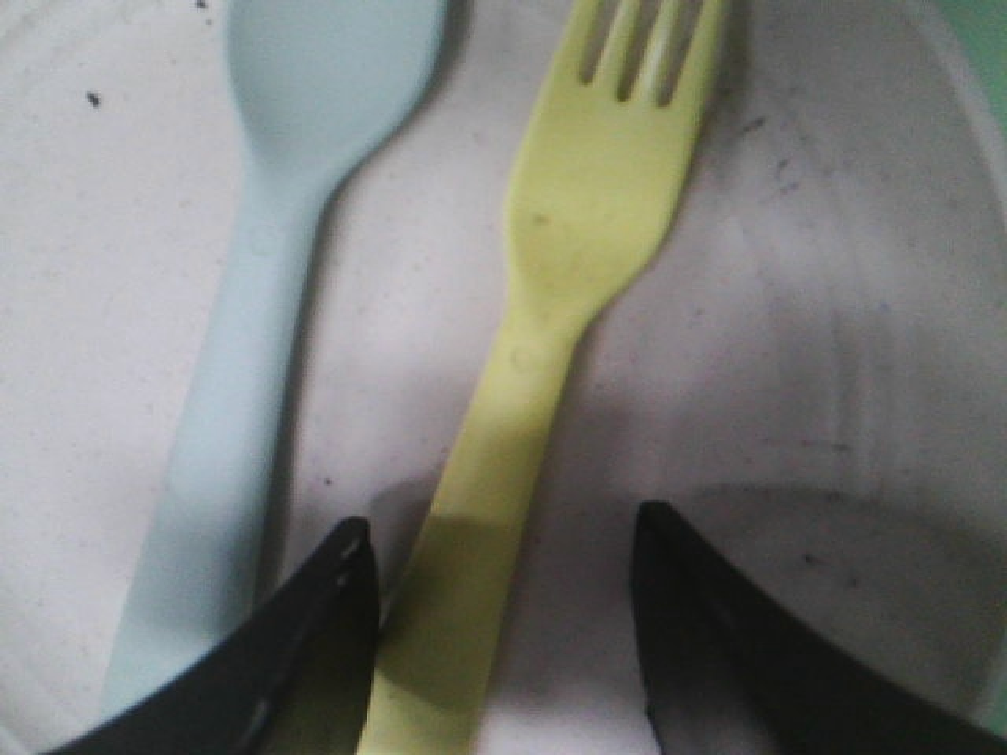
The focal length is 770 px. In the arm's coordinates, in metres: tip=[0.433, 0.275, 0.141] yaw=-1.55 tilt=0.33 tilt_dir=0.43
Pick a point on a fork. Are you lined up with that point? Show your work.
Fork: pixel (614, 129)
Where the gripper would land: (518, 571)
Offset right in the picture ≈ 0.015 m
Offset up in the picture ≈ 0.064 m
Picture right, in the arm's axes = (cos(yaw), sin(yaw)) = (cos(-1.55), sin(-1.55)) = (0.021, -1.000)
Picture up, in the arm's axes = (-sin(yaw), cos(yaw)) = (1.000, 0.021)
Move = offset right × picture right + offset up × picture up = 0.015 × (0.021, -1.000) + 0.064 × (1.000, 0.021) = (0.064, -0.014) m
Target = tip + move = (0.433, 0.275) + (0.064, -0.014) = (0.497, 0.261) m
Length of the move = √(0.064² + (-0.014)²) = 0.066 m
Lined up (within 0.02 m)? 0.066 ≥ 0.02, so no
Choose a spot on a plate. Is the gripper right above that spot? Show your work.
Plate: pixel (795, 378)
Where the gripper would land: (518, 571)
Offset right in the picture ≈ 0.042 m
Offset up in the picture ≈ 0.028 m
Picture right, in the arm's axes = (cos(yaw), sin(yaw)) = (cos(-1.55), sin(-1.55)) = (0.021, -1.000)
Picture up, in the arm's axes = (-sin(yaw), cos(yaw)) = (1.000, 0.021)
Move = offset right × picture right + offset up × picture up = 0.042 × (0.021, -1.000) + 0.028 × (1.000, 0.021) = (0.029, -0.041) m
Target = tip + move = (0.433, 0.275) + (0.029, -0.041) = (0.462, 0.234) m
Length of the move = √(0.029² + (-0.041)²) = 0.050 m
Lined up (within 0.02 m)? 0.050 ≥ 0.02, so no
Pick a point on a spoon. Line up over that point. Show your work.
Spoon: pixel (331, 74)
Where the gripper would land: (518, 571)
Offset right in the picture ≈ -0.024 m
Offset up in the picture ≈ 0.074 m
Picture right, in the arm's axes = (cos(yaw), sin(yaw)) = (cos(-1.55), sin(-1.55)) = (0.021, -1.000)
Picture up, in the arm's axes = (-sin(yaw), cos(yaw)) = (1.000, 0.021)
Move = offset right × picture right + offset up × picture up = -0.024 × (0.021, -1.000) + 0.074 × (1.000, 0.021) = (0.073, 0.026) m
Target = tip + move = (0.433, 0.275) + (0.073, 0.026) = (0.506, 0.301) m
Length of the move = √(0.073² + 0.026²) = 0.077 m
Already lined up (within 0.02 m)? 0.077 ≥ 0.02, so no
